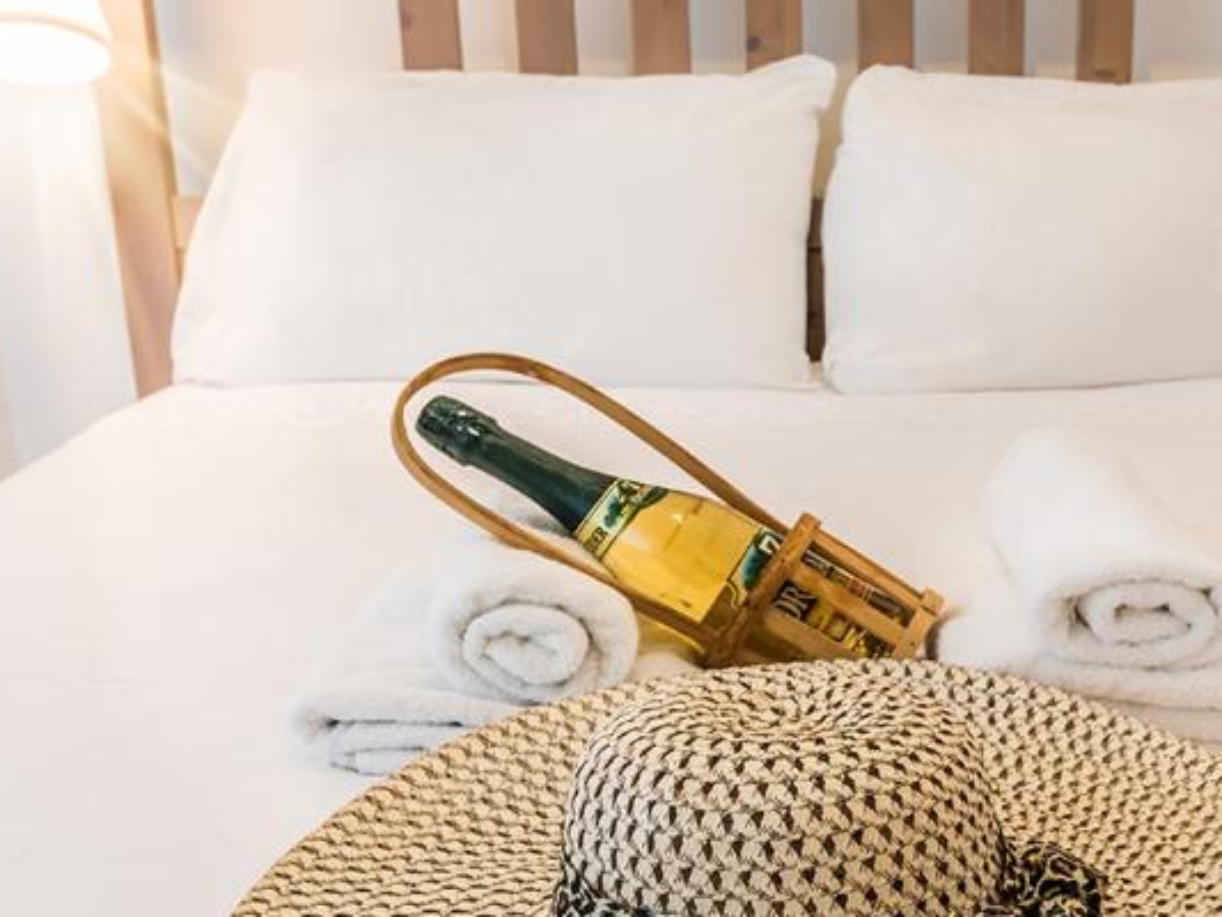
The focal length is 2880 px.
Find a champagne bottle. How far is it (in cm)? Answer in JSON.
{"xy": [638, 528], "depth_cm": 162.9}
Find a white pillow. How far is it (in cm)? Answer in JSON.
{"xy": [510, 225], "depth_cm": 244.0}
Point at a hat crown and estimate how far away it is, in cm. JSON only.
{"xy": [785, 801], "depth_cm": 118.6}
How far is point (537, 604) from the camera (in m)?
1.526
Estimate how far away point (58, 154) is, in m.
2.752
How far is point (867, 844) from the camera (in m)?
1.191
